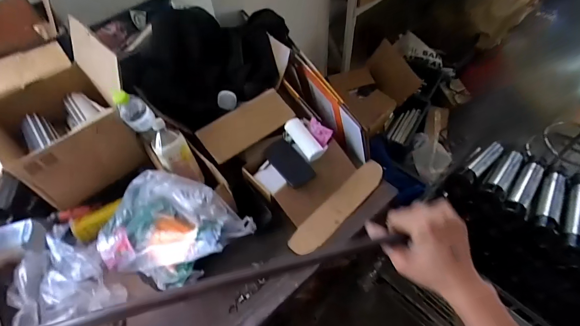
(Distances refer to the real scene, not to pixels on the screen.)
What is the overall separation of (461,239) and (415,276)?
75mm

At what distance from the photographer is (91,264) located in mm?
747

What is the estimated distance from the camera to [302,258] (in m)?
0.80

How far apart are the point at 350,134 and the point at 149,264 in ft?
2.06

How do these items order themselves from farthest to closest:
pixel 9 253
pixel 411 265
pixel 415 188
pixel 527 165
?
pixel 415 188
pixel 527 165
pixel 9 253
pixel 411 265

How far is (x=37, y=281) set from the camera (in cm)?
78.5

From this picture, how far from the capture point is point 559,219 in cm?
91.8

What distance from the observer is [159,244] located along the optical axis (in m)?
0.79

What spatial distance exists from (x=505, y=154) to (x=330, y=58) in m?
1.20

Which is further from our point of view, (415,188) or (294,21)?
(294,21)

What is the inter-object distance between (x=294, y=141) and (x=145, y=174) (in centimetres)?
40.9

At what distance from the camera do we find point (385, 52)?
1804 mm

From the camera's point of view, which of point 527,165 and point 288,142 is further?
point 527,165

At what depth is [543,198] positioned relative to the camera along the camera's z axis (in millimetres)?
1000

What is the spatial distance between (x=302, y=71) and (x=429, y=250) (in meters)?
0.80

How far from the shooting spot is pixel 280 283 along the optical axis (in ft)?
2.57

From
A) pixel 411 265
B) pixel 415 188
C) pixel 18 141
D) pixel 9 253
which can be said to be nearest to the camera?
pixel 411 265

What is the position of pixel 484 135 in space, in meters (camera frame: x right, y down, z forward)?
(0.790, -0.110, 1.286)

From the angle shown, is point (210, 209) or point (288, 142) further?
point (288, 142)

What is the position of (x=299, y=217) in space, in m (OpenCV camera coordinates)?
(0.026, 0.146, 0.850)

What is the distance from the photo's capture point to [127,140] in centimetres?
84.7

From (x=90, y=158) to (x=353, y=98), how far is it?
4.333 ft

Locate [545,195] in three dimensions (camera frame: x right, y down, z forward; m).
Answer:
(0.811, 0.104, 1.005)
